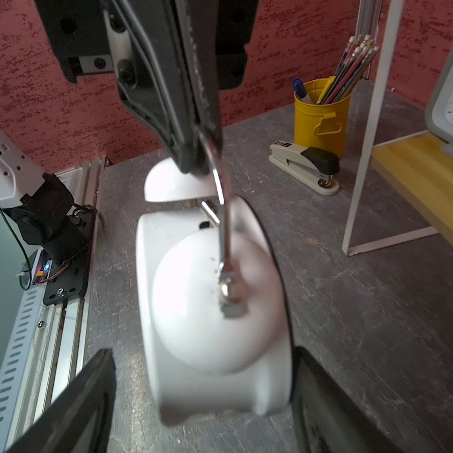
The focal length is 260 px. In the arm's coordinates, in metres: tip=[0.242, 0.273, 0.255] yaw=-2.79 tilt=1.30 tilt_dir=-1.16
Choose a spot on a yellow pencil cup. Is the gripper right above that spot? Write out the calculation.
Yellow pencil cup: at (318, 119)
Going straight down, the gripper lands at: (199, 364)
Gap right in the image ≈ 0.176 m
Gap up in the image ≈ 0.393 m
Image right, in the arm's axes = (cos(yaw), sin(yaw)) = (cos(-2.79), sin(-2.79)) = (-0.939, -0.344)
Image up, in the arm's axes = (-sin(yaw), cos(yaw)) = (0.344, -0.939)
Move = gap right × image right + gap up × image up = 0.176 × (-0.939, -0.344) + 0.393 × (0.344, -0.939) = (-0.030, -0.430) m
New position = tip + move = (0.242, 0.273) + (-0.030, -0.430) = (0.212, -0.157) m
Distance to move = √((-0.030)² + (-0.430)²) = 0.431 m
Lined up (within 0.02 m)? 0.431 ≥ 0.02, so no
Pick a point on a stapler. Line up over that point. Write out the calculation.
Stapler: at (311, 163)
Going straight down, the gripper lands at: (199, 364)
Gap right in the image ≈ 0.155 m
Gap up in the image ≈ 0.353 m
Image right, in the arm's axes = (cos(yaw), sin(yaw)) = (cos(-2.79), sin(-2.79)) = (-0.939, -0.344)
Image up, in the arm's axes = (-sin(yaw), cos(yaw)) = (0.344, -0.939)
Move = gap right × image right + gap up × image up = 0.155 × (-0.939, -0.344) + 0.353 × (0.344, -0.939) = (-0.024, -0.385) m
New position = tip + move = (0.242, 0.273) + (-0.024, -0.385) = (0.218, -0.112) m
Distance to move = √((-0.024)² + (-0.385)²) = 0.386 m
Lined up before moving (within 0.02 m)? 0.386 ≥ 0.02, so no
